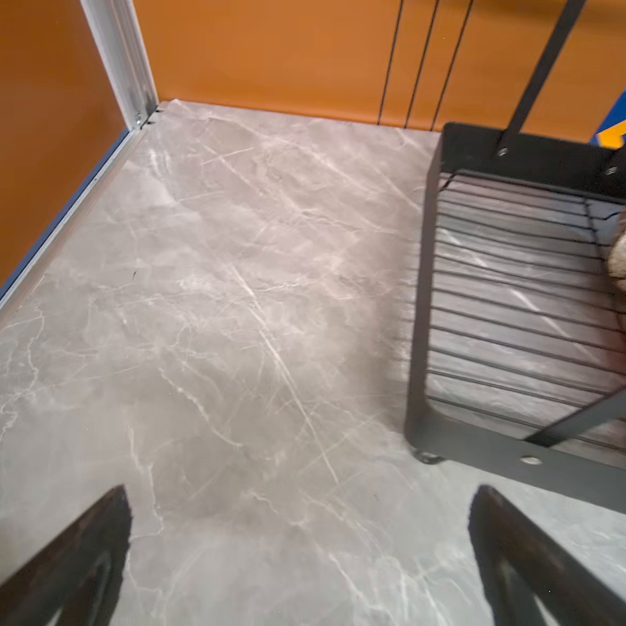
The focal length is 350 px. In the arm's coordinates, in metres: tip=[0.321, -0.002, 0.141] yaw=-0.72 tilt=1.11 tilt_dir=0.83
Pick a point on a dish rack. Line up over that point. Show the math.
Dish rack: at (536, 396)
Spot straight below the gripper: (292, 552)
Gap right in the picture ≈ 0.176 m
Gap up in the picture ≈ 0.087 m
Picture right, in the arm's axes = (cos(yaw), sin(yaw)) = (cos(-0.72), sin(-0.72)) = (0.752, -0.659)
Picture up, in the arm's axes = (-sin(yaw), cos(yaw)) = (0.659, 0.752)
Move = gap right × picture right + gap up × picture up = 0.176 × (0.752, -0.659) + 0.087 × (0.659, 0.752) = (0.190, -0.051) m
New position = tip + move = (0.321, -0.002) + (0.190, -0.051) = (0.511, -0.053) m
Length of the move = √(0.190² + (-0.051)²) = 0.197 m
Lined up to begin with (within 0.02 m)? 0.197 ≥ 0.02, so no
